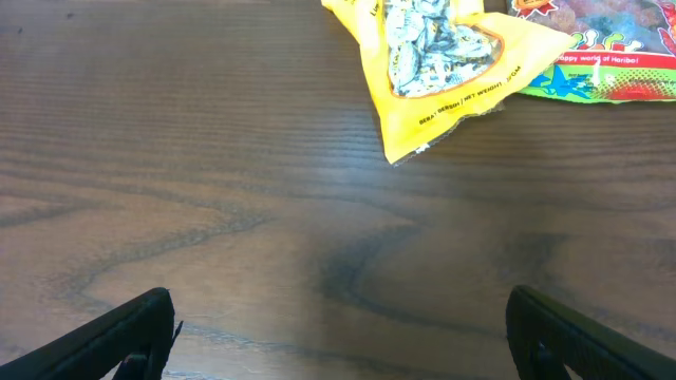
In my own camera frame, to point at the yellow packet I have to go up.
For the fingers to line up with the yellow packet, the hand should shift 0.063 m right.
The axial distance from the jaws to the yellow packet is 0.128 m.
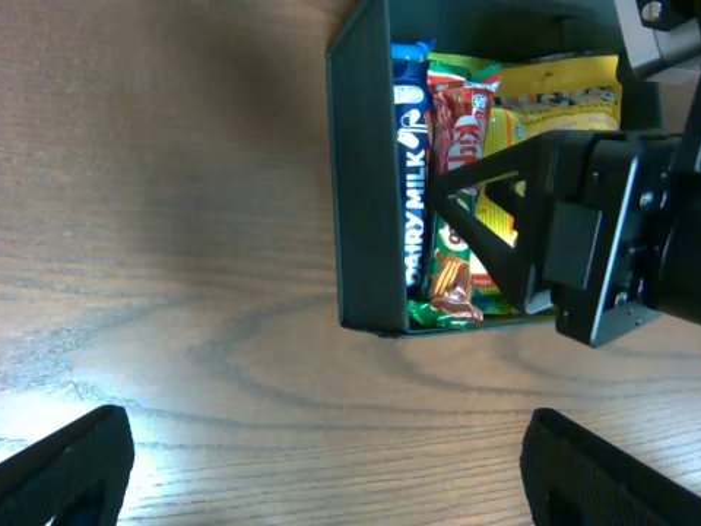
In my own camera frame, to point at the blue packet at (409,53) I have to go up.
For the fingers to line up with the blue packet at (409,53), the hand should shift 0.049 m right.
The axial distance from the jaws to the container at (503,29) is 0.252 m.
